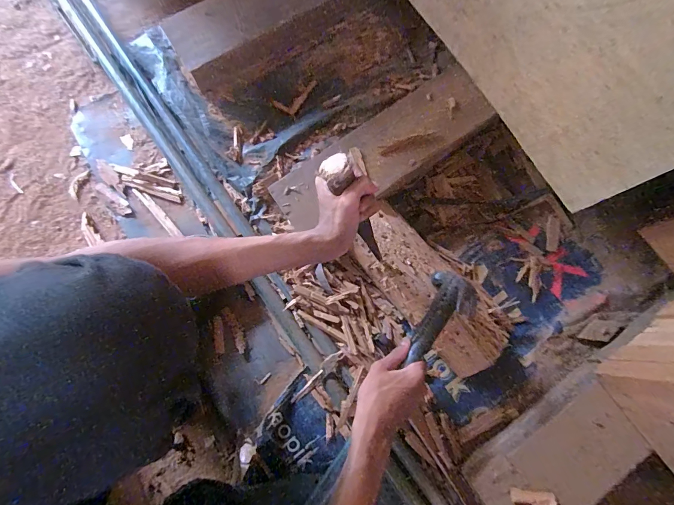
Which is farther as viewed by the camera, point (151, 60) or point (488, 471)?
point (151, 60)

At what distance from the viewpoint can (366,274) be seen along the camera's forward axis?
0.590m

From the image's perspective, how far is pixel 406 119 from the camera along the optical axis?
0.598 m

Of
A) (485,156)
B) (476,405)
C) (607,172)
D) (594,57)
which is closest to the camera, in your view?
(594,57)

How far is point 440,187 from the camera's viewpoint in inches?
25.46

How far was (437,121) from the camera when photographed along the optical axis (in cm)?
58.8

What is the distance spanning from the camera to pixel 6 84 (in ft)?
2.338

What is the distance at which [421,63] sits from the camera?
0.680 m

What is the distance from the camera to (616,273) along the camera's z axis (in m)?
0.609

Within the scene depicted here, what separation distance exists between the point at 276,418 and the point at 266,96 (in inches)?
22.55

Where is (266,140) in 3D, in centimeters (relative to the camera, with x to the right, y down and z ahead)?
(-13.3, -20.9, 66.0)

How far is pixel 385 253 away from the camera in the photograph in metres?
0.561

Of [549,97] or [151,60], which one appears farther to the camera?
[151,60]

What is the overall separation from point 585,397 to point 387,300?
0.312 m

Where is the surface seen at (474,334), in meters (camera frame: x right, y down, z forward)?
(0.210, 0.124, 0.535)

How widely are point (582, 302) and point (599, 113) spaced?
12.20 inches

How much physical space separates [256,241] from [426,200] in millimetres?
353

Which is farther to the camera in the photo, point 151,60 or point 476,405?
point 151,60

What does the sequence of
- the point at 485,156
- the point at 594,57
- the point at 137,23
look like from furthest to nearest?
the point at 137,23 > the point at 485,156 > the point at 594,57

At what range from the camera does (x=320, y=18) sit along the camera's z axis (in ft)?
2.164

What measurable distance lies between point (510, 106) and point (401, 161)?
19.5 cm

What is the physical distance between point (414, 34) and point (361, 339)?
582 mm

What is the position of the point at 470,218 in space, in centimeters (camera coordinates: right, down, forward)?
(24.3, -6.3, 64.2)
